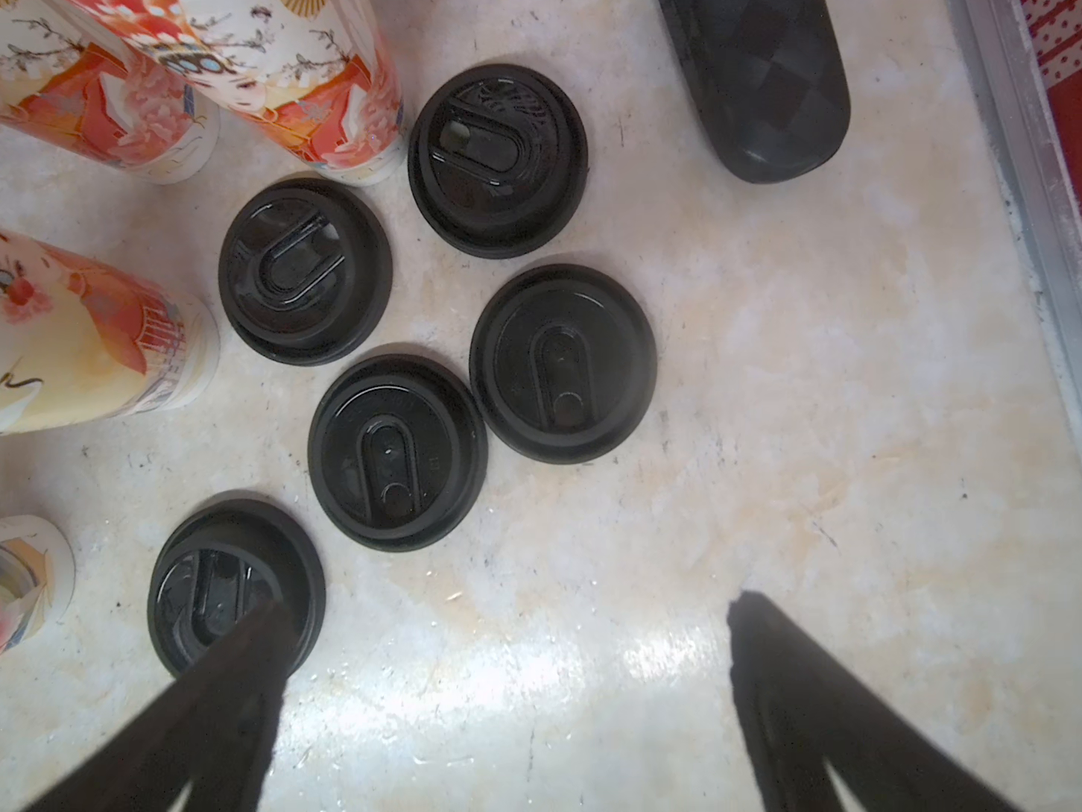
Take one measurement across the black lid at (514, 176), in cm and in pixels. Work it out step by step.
Actual span ≈ 8.5 cm
Edge pixels: (434, 96), (563, 225)
Apparent span = √((563 - 434)² + (225 - 96)²) = 182 px
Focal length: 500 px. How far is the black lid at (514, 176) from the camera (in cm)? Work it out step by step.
Distance from the camera = focal length × actual span / apparent span = 500 × 8.5 / 182 = 23.4 cm
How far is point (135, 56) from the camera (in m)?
0.213
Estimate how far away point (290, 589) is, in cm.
24.0
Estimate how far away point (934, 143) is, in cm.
23.8
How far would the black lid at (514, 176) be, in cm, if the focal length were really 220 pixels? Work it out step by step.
Distance from the camera = focal length × actual span / apparent span = 220 × 8.5 / 182 = 10.3 cm
